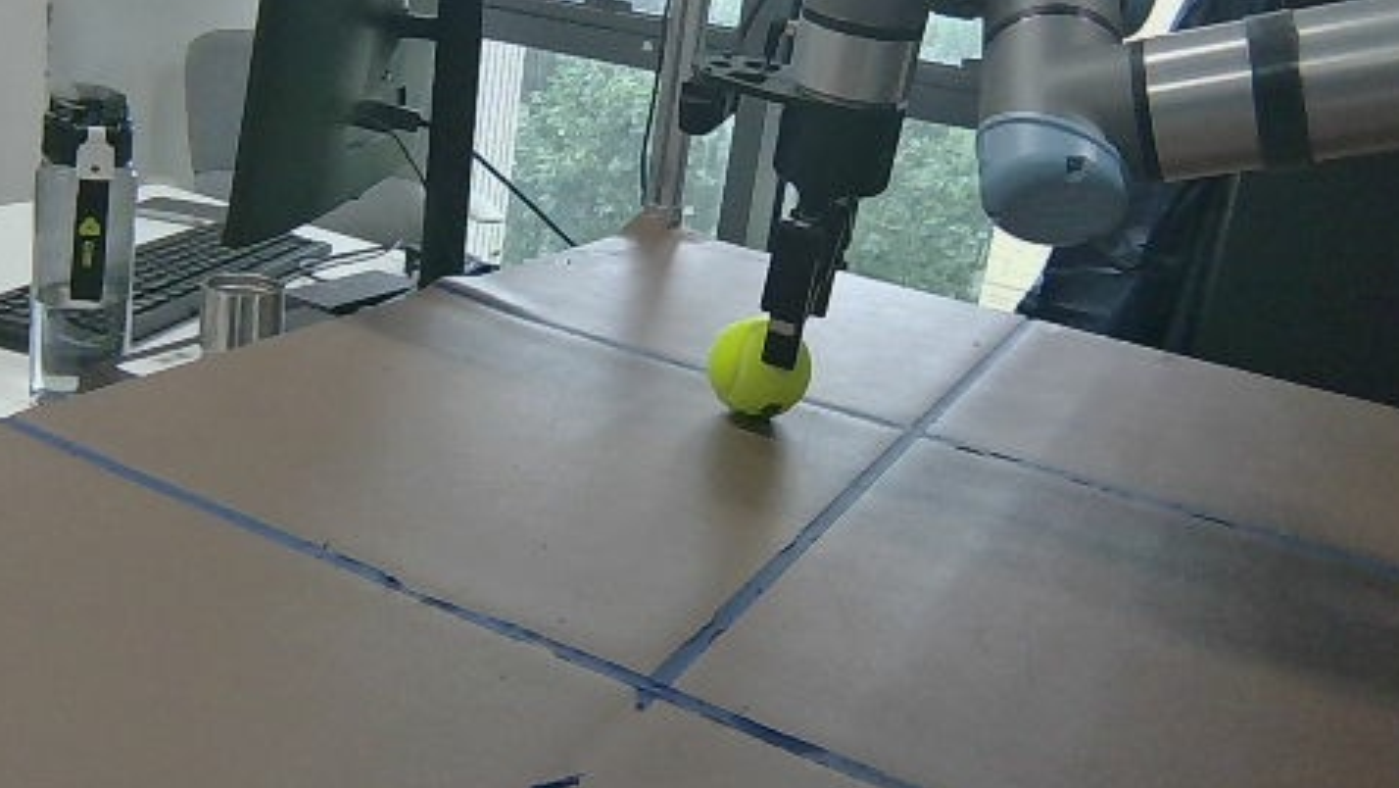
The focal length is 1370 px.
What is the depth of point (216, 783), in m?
0.47
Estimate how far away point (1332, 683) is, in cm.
65.8
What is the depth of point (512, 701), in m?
0.55
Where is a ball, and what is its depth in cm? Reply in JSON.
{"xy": [747, 386], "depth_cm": 88.1}
